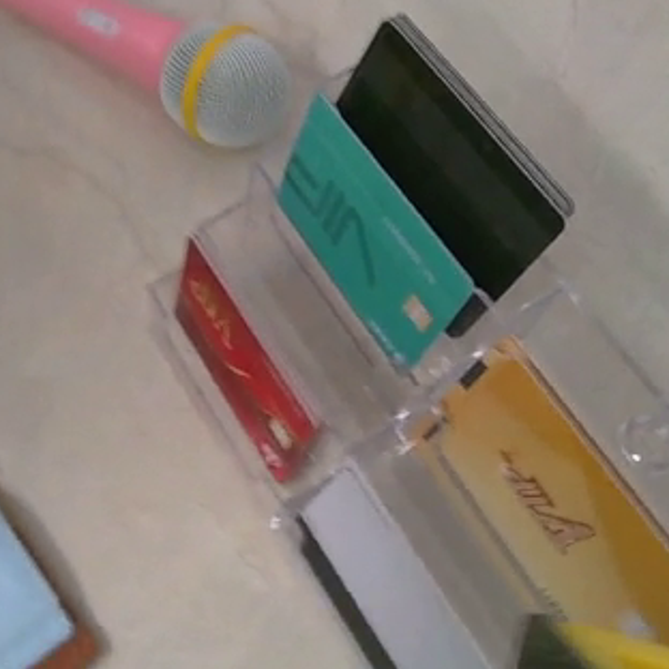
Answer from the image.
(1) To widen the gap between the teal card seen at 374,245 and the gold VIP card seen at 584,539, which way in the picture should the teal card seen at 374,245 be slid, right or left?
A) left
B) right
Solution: A) left
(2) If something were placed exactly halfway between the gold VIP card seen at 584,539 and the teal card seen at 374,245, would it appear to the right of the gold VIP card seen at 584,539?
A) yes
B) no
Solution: B) no
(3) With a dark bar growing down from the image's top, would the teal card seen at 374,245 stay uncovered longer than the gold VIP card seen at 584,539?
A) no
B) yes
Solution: A) no
